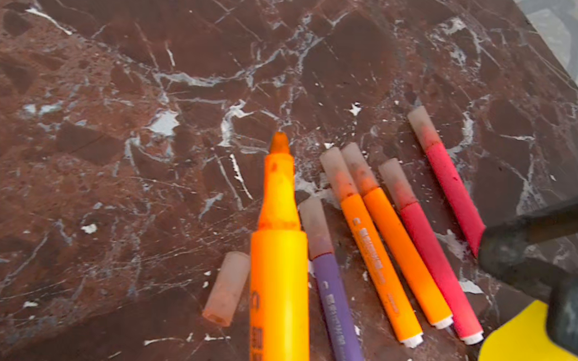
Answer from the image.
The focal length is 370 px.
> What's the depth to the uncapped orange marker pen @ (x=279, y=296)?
Approx. 3.3 in.
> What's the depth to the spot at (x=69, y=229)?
Approx. 7.3 in.
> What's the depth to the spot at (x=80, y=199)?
Approx. 7.7 in.
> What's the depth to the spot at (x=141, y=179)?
Approx. 8.4 in.
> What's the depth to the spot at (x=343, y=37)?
Approx. 14.0 in.
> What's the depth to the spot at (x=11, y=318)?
Approx. 6.2 in.
